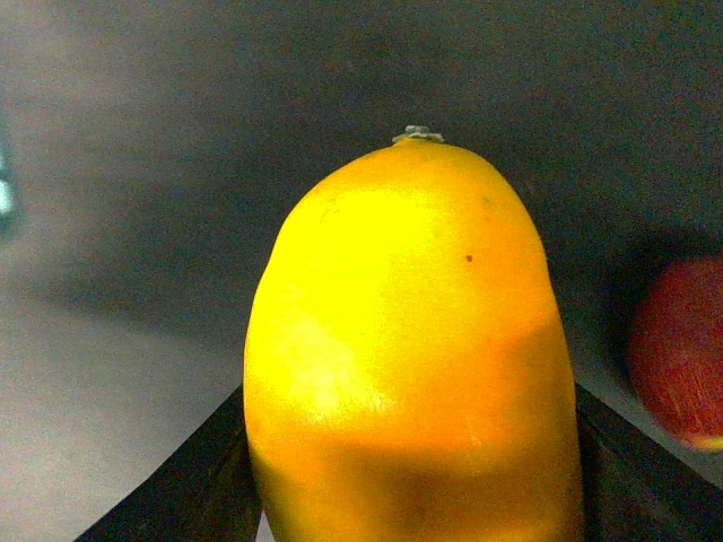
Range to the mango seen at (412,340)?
6.7 centimeters
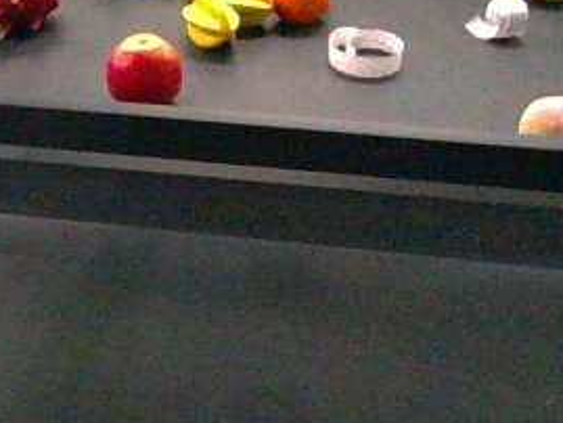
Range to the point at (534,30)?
120.7 centimeters
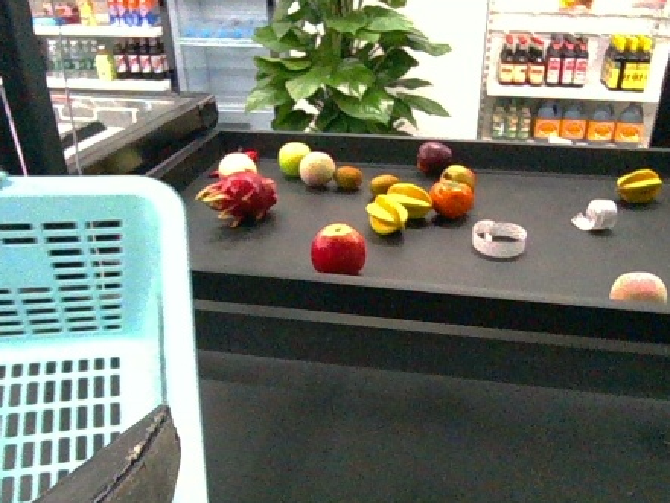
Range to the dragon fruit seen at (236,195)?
116.8 centimeters
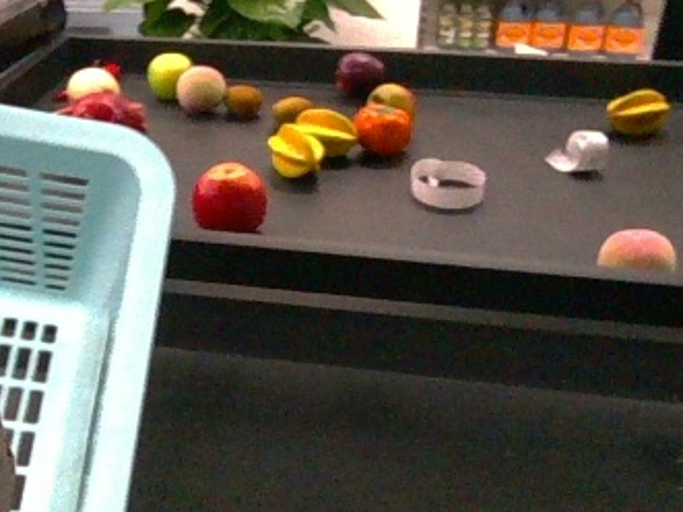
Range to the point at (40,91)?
134.4 centimeters
